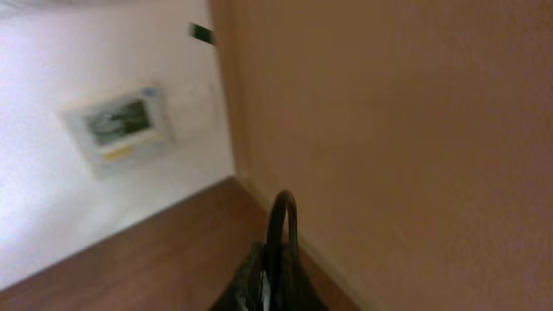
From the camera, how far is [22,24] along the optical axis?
0.989 ft

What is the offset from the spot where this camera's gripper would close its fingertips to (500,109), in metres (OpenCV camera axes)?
(0.155, -0.066, 0.095)

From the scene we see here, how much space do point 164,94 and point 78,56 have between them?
12.1 centimetres

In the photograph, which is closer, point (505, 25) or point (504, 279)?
point (505, 25)

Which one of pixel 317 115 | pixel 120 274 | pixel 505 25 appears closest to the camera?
pixel 505 25

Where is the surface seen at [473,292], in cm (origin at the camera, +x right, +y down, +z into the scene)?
(18.8, 13.0, 26.1)

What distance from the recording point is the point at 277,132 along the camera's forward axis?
43.4 cm

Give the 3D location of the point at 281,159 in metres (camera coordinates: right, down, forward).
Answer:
(0.012, 0.007, 0.456)

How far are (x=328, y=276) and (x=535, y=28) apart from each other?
16.22 inches

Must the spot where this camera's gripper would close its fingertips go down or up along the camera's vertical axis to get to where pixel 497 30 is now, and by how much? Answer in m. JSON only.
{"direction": "up", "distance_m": 0.113}

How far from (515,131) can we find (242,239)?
431 millimetres

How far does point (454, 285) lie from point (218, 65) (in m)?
0.439

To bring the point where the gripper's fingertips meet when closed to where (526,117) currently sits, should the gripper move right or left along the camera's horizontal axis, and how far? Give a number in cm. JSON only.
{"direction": "right", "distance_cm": 16.4}

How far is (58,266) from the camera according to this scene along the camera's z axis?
0.466 meters

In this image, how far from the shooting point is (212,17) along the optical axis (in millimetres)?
426

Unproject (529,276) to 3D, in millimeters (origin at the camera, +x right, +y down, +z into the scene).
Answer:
(199, 94, 217)

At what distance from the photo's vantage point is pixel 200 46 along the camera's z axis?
17.31 inches

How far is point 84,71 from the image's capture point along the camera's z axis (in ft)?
1.173

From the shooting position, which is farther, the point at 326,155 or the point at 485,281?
the point at 326,155

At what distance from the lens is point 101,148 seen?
0.409 metres

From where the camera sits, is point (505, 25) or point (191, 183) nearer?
point (505, 25)

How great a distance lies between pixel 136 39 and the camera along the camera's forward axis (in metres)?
0.377

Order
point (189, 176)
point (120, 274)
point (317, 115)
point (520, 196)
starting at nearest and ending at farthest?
point (520, 196) < point (317, 115) < point (120, 274) < point (189, 176)

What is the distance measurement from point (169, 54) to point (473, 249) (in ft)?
1.438

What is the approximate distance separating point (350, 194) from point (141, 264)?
1.210 feet

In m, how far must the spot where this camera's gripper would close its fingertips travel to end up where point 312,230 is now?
0.387

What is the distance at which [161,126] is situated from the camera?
459 millimetres
